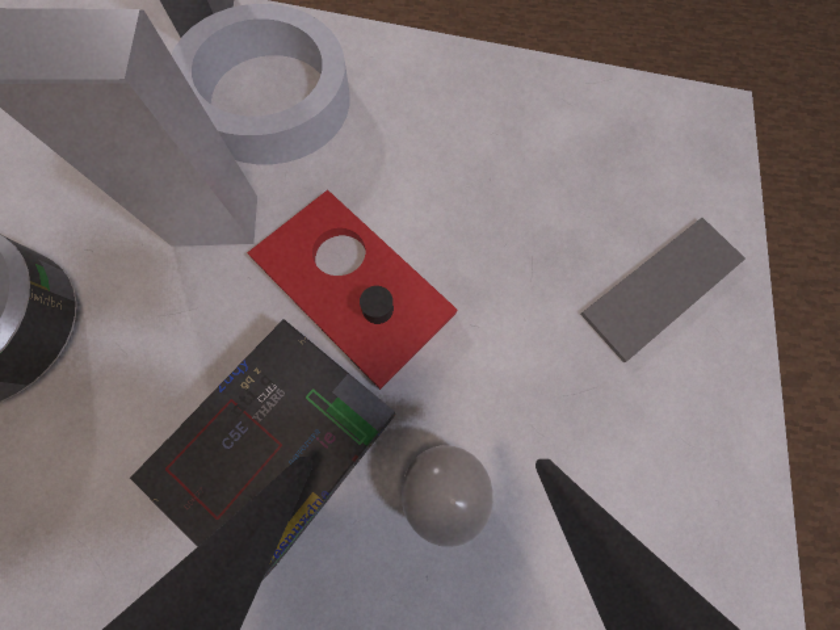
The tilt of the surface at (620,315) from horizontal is 0 deg.
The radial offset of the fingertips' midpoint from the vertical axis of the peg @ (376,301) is 3.0 inches.
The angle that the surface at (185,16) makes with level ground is 90 deg.
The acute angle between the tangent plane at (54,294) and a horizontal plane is 90 deg.
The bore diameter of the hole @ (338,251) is 1.1 inches.
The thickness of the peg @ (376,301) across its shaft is 0.7 inches.
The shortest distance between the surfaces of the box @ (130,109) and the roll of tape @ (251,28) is 0.9 inches.
